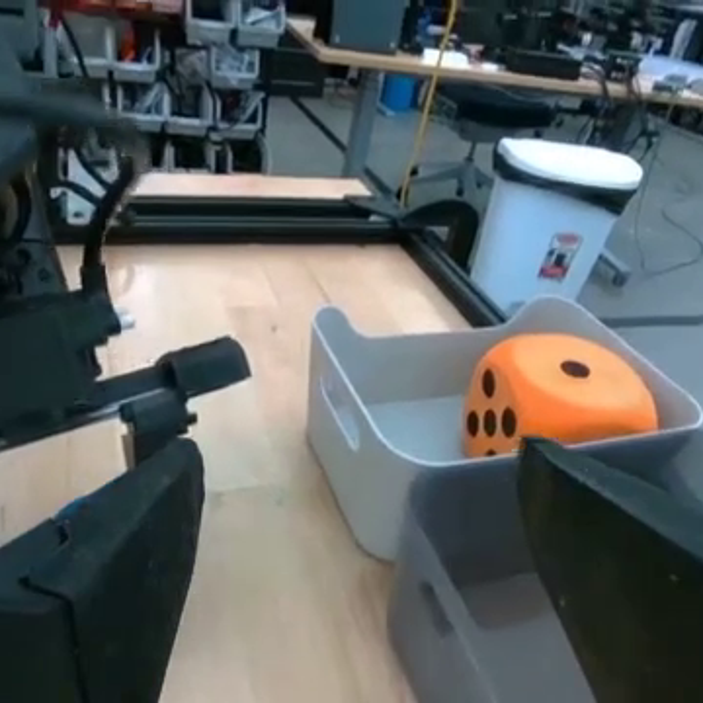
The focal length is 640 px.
Wrist camera up/down from the gripper's centerline toward the grey plastic bin near column 481, row 645	Down
depth at the light grey bin near column 391, row 381	42 cm
fingertip plane to the grey plastic bin near column 481, row 645	7 cm
